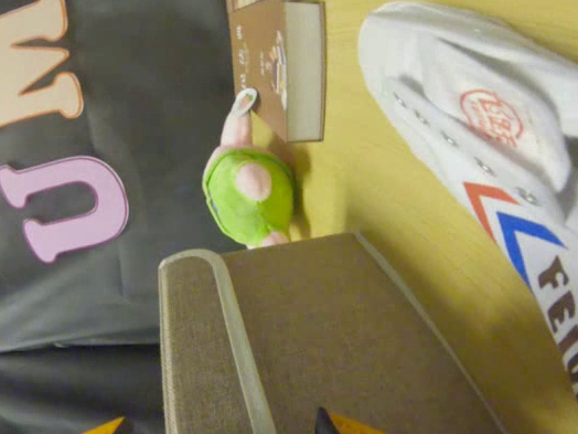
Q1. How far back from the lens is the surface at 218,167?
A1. 44.9 cm.

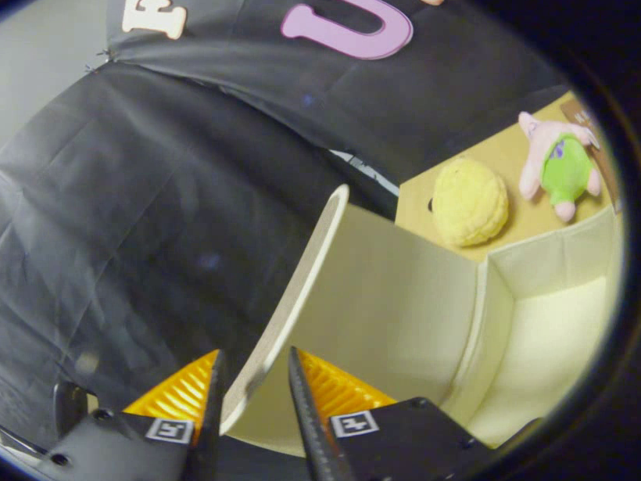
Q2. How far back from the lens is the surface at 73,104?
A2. 48.0 cm.

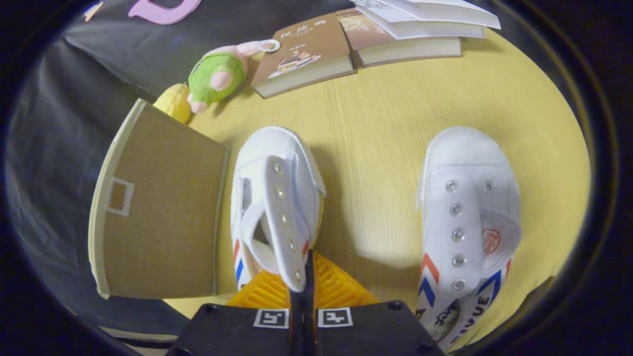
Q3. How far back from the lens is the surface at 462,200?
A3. 11.3 cm.

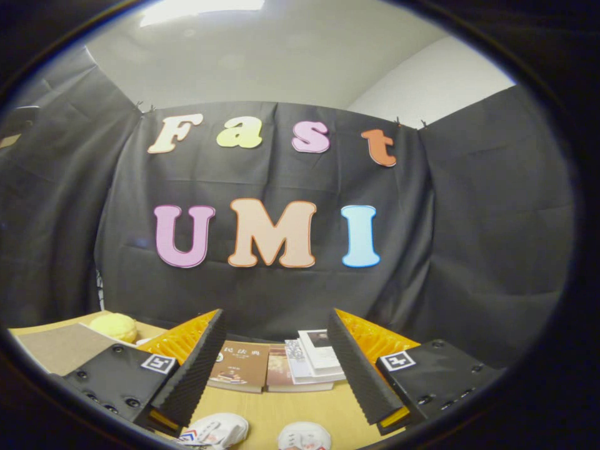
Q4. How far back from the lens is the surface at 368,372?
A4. 6.5 cm.

